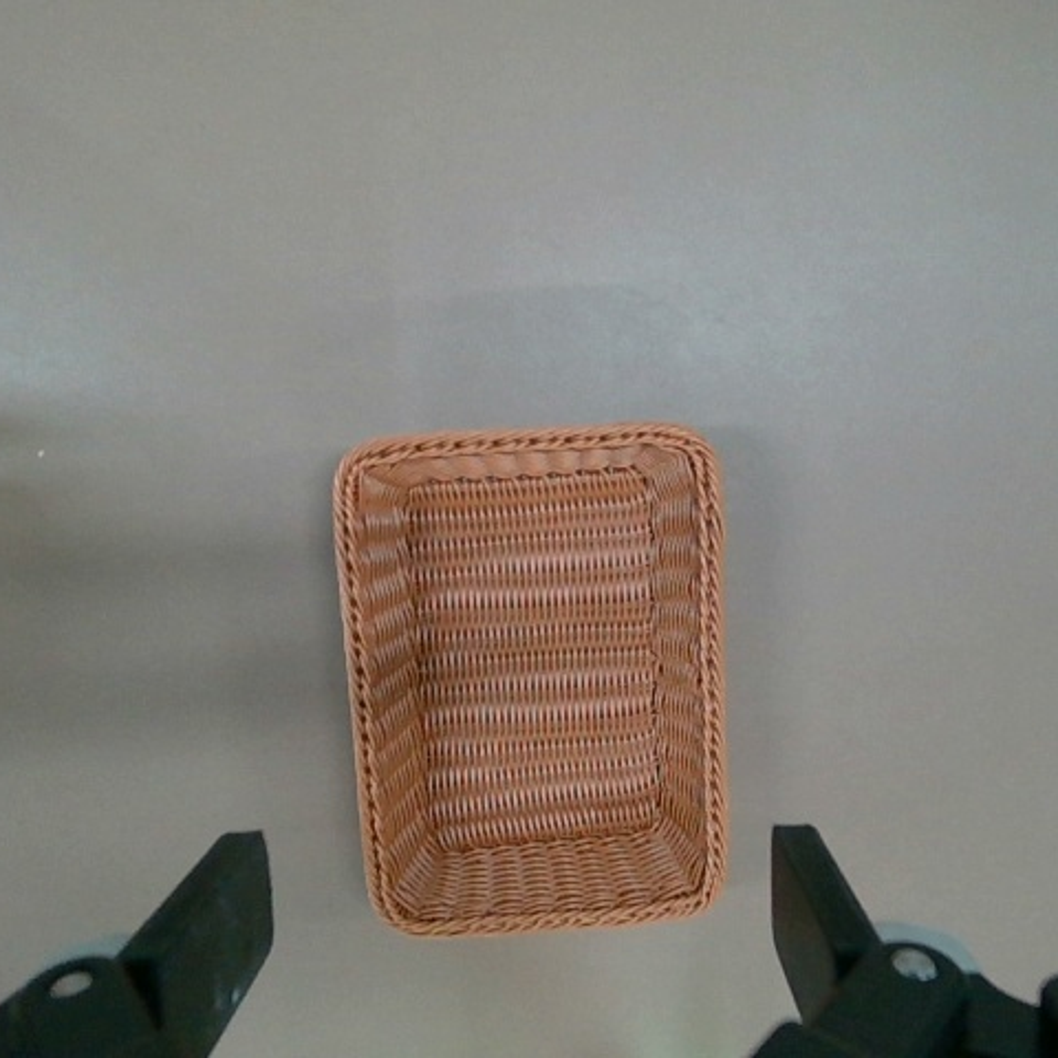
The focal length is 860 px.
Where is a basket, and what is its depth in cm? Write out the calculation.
Location: (530, 673)
Endpoints: (524, 434), (548, 927)
Span in pixels = √((548 - 524)² + (927 - 434)²) = 494 px
Physical span ≈ 33.4 cm
Distance = focal length × physical span / span in pixels = 860 × 33.4 / 494 = 58.1 cm
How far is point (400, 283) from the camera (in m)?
0.574
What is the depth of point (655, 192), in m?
0.571
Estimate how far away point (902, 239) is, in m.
0.580
